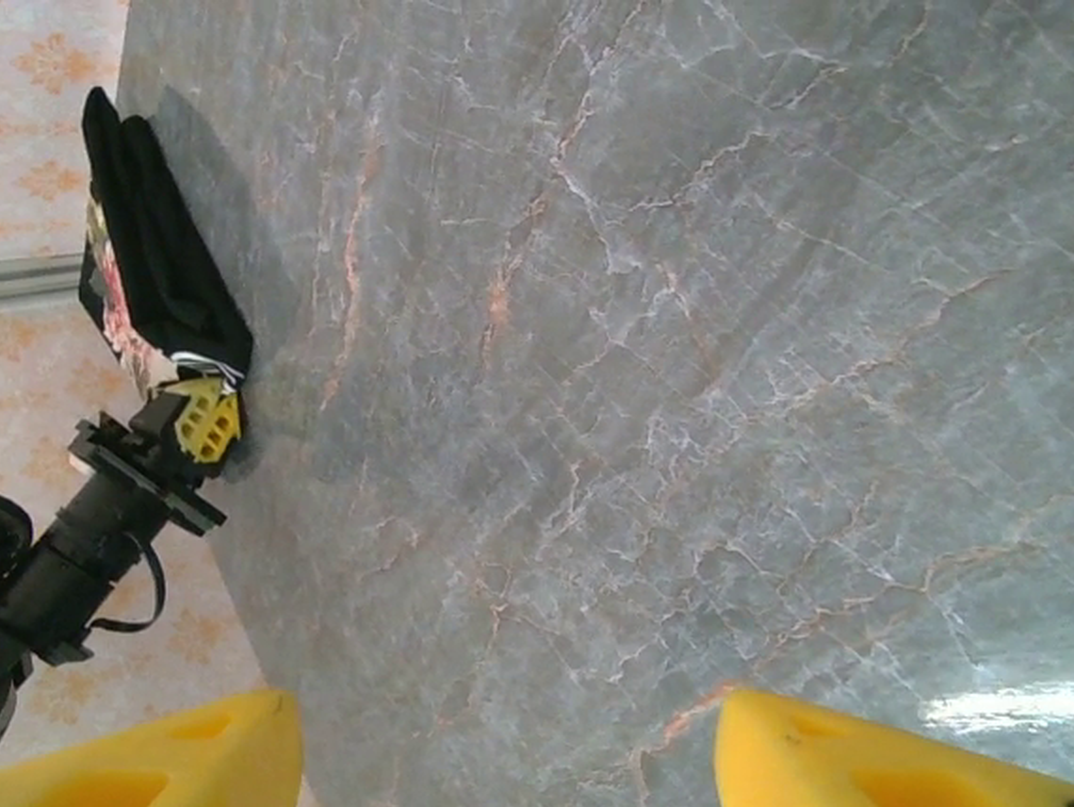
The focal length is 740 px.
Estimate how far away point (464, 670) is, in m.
0.400
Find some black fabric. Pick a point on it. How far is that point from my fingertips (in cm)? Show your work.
Where the fingertips would meet: at (508, 723), depth ≈ 9.3 cm
Black fabric: at (178, 296), depth ≈ 48.7 cm
Forward = object depth − fingertip depth = 48.7 − 9.3 = 39.4 cm
Right of the fingertips ≈ -21.8 cm
Down from the fingertips ≈ -13.4 cm
Distance = √(forward² + right² + down²) = √(39.4² + (-21.8)² + (-13.4)²) = 47.0 cm
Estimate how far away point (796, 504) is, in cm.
21.8
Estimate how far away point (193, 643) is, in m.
0.741
